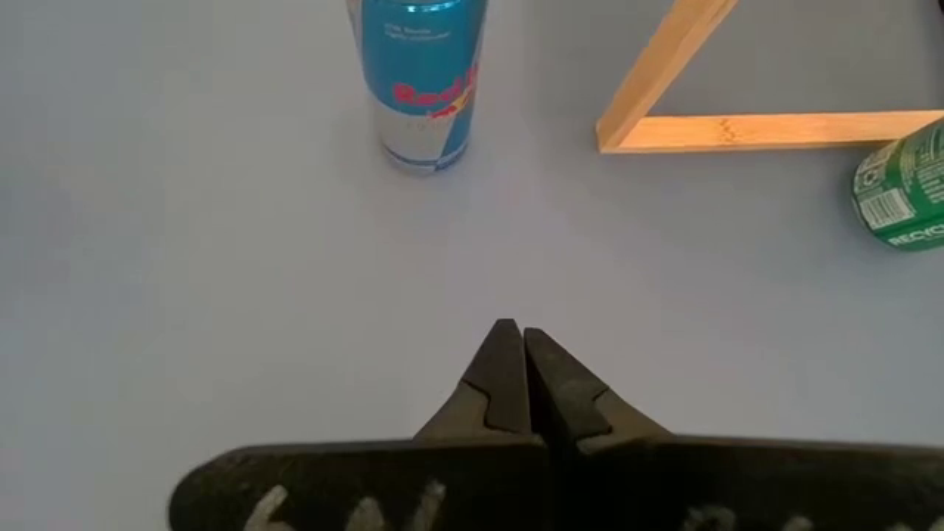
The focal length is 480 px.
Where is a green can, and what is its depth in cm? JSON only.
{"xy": [900, 176], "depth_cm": 25.8}
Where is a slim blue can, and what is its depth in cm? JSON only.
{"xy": [418, 36], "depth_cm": 16.3}
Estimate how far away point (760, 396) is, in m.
0.259
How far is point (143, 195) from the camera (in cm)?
25.5
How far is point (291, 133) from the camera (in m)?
0.272
